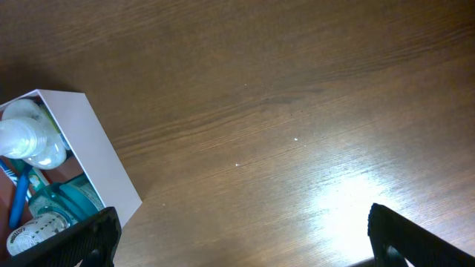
how far forward must the claw go to be level with the toothbrush at (12,174)
~217 millimetres.

My fingers vs the toothbrush at (12,174): how far apart, left to right?
Left by 327 millimetres.

